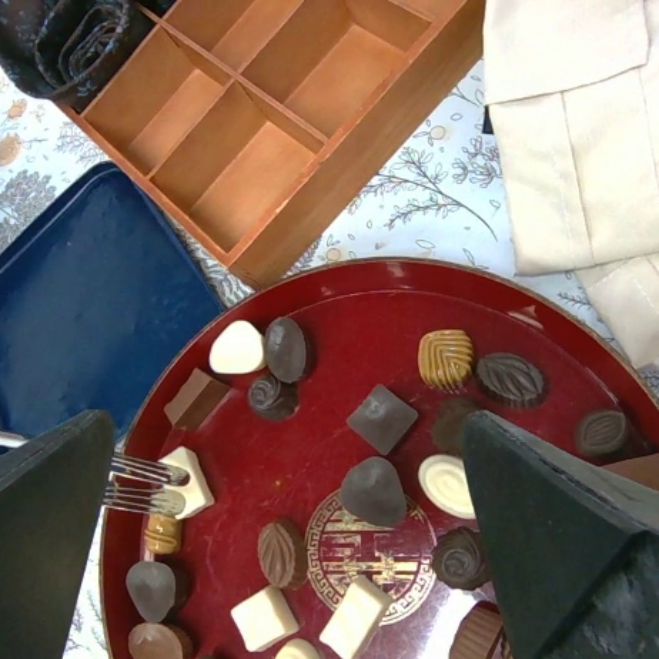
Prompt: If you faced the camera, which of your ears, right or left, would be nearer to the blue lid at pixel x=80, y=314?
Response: right

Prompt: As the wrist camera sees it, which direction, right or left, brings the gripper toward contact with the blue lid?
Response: left

